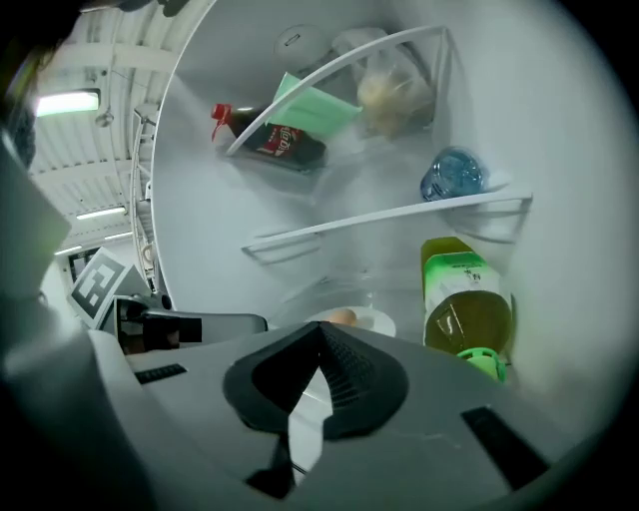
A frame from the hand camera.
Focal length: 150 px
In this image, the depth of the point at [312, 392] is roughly 211 mm.
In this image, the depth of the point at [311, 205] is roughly 483 mm.
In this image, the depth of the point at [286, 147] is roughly 297 mm.
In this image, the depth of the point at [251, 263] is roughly 296 mm.
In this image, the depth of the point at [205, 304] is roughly 213 mm.
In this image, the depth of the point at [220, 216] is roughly 249 mm.
